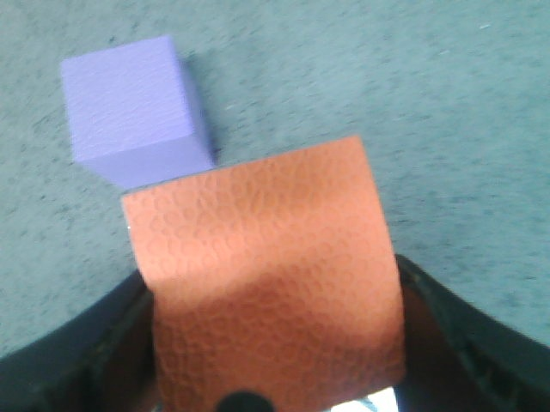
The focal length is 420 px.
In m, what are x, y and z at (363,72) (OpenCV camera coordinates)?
(0.059, -0.077, 0.283)

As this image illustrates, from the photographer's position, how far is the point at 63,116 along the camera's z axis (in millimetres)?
287

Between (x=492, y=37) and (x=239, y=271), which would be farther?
(x=492, y=37)

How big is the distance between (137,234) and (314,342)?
4.6 centimetres

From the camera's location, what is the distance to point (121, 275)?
257mm

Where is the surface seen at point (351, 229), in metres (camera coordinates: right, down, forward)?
(0.018, 0.010, 0.099)

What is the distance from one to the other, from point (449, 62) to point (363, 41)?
0.057 metres

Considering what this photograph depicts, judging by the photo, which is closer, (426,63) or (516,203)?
(516,203)

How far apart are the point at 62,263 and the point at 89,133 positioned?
9.4cm

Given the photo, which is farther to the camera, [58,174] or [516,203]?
[58,174]

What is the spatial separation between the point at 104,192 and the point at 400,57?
8.43 inches

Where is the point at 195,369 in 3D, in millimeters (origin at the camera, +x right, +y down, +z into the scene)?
(-17, 39, 91)

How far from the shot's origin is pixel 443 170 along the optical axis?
0.262m

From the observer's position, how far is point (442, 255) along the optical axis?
25.0cm

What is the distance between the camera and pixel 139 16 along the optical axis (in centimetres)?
30.1

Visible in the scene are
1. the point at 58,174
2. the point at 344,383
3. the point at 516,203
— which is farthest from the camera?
the point at 58,174

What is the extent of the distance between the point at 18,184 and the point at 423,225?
258 mm

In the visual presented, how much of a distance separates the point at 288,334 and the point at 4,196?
10.05 inches

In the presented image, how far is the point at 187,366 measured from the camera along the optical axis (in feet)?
0.299

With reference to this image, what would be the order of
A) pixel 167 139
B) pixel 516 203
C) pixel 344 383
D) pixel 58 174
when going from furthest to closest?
pixel 58 174
pixel 516 203
pixel 167 139
pixel 344 383

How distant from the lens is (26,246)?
0.871ft

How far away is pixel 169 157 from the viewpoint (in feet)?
0.764

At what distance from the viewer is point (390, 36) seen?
0.946 ft
